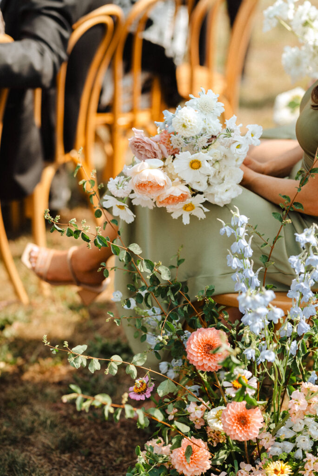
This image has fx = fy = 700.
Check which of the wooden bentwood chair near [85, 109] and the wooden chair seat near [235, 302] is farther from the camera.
wooden bentwood chair
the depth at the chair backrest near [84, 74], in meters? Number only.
2.03
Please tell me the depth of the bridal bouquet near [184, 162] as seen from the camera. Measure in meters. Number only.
1.31
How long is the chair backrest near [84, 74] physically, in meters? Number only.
0.47
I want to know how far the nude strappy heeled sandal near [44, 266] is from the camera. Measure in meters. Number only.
1.70
